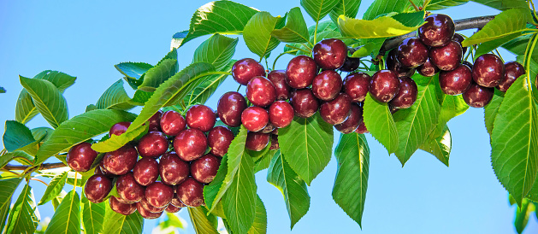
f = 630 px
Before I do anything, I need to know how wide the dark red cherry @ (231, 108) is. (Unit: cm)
2.3 cm
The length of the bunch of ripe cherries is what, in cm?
30.9 cm
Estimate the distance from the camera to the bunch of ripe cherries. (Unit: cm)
41.9 cm
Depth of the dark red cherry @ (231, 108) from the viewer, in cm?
42.6 cm
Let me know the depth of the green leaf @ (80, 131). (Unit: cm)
45.2 cm
